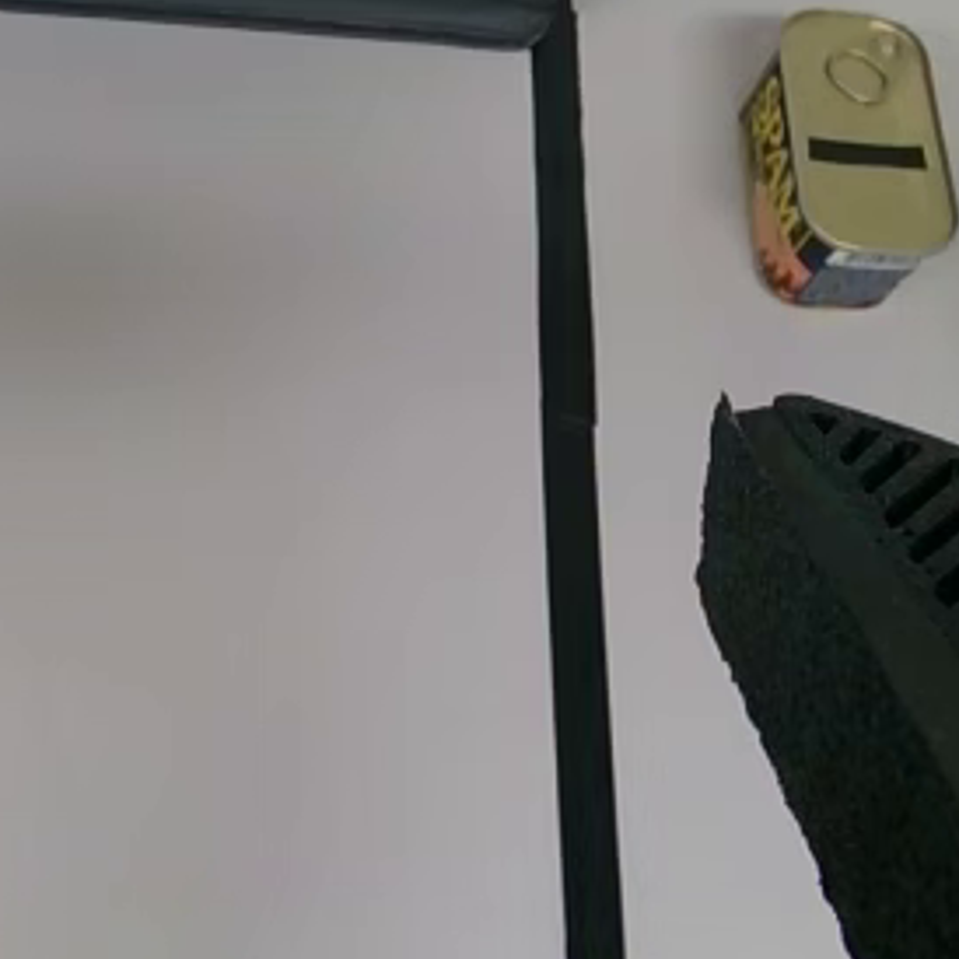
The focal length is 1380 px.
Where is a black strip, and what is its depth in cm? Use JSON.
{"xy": [561, 211], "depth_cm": 51.1}
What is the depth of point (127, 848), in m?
0.406
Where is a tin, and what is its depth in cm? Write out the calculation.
Pixel: (841, 117)
Endpoints: (836, 13), (863, 305)
Apparent size = sqrt((863 - 836)^2 + (305 - 13)^2) = 293 px
True size: about 10.9 cm
Depth = focal length * true size / apparent size = 1380 * 10.9 / 293 = 51.3 cm
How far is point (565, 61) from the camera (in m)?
0.540
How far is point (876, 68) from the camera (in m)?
0.494
